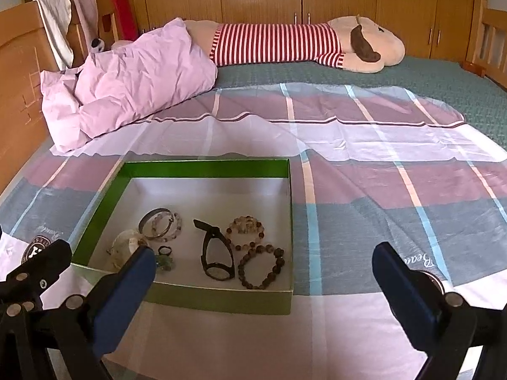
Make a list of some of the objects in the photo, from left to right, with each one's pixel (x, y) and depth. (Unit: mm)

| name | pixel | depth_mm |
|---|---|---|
| pink blanket | [164, 68] | 666 |
| black strap | [212, 232] | 356 |
| green box | [230, 296] | 235 |
| brown beaded bracelet | [278, 253] | 330 |
| plush dog pillow | [352, 43] | 895 |

